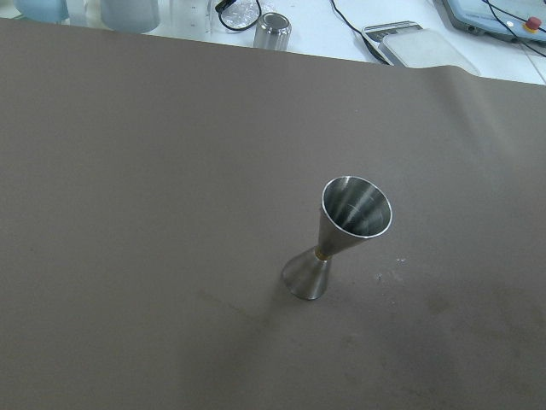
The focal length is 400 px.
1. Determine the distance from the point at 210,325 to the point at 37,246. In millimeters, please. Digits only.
154
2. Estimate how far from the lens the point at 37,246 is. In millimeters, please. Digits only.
319
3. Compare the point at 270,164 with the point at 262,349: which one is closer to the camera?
point at 262,349
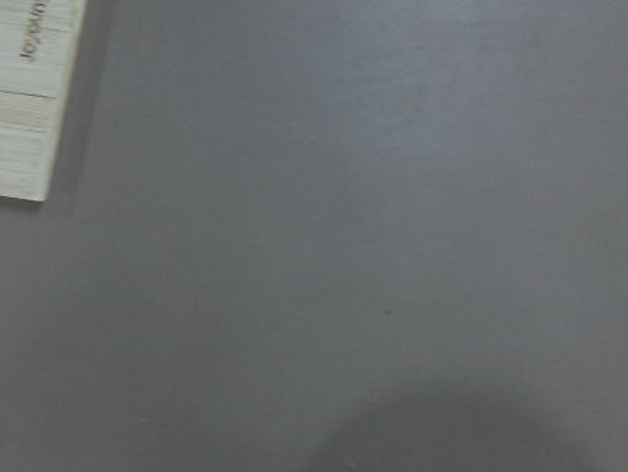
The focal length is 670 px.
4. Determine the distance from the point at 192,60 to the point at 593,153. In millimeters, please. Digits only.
267
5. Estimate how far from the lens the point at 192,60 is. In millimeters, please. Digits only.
444
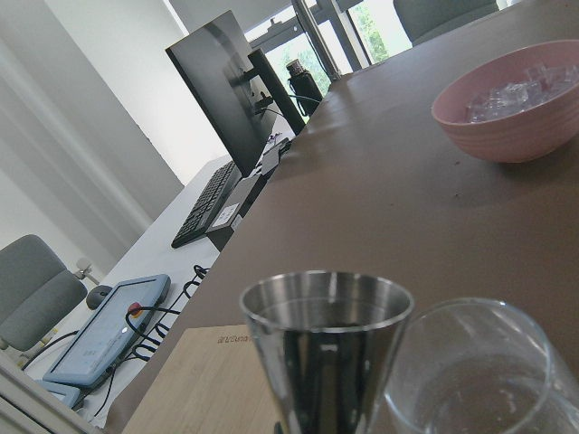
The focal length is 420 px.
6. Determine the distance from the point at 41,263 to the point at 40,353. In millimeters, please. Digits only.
1101
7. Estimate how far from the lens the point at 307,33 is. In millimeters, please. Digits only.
1268
